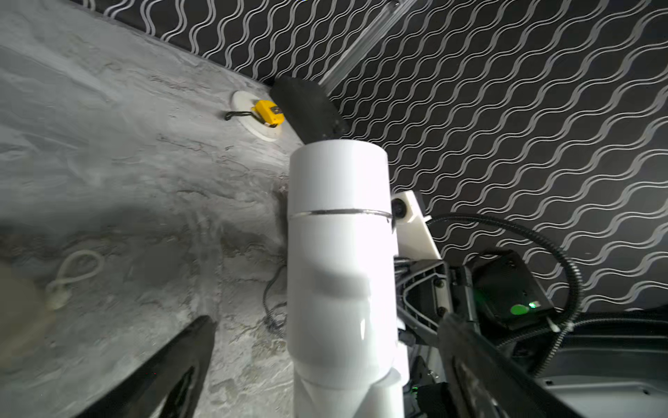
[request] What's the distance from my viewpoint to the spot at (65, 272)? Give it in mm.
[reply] 194
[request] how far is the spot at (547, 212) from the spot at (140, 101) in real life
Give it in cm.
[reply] 81.8
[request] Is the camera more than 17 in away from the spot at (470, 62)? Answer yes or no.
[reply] Yes.
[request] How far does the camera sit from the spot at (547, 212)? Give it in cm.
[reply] 54.3
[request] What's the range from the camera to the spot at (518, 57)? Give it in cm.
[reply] 55.1
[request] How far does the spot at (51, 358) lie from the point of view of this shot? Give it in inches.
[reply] 6.6
